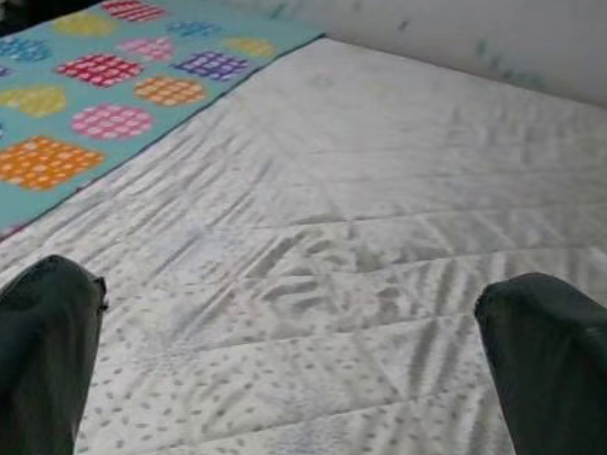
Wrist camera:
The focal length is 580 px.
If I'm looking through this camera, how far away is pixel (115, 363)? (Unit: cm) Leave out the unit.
49.2
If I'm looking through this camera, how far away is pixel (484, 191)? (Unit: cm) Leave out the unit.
89.4
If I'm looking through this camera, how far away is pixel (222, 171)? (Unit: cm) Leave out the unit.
81.7
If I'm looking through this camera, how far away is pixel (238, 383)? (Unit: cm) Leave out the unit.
49.9
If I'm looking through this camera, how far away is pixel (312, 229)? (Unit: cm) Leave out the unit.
72.6
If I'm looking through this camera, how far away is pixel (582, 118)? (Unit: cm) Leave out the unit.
124.4
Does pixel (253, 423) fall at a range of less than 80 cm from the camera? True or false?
True.
